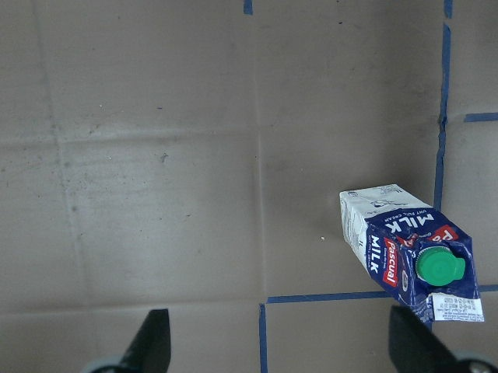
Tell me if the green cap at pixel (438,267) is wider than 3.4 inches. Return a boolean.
false
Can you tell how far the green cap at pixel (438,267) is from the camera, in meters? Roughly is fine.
0.29
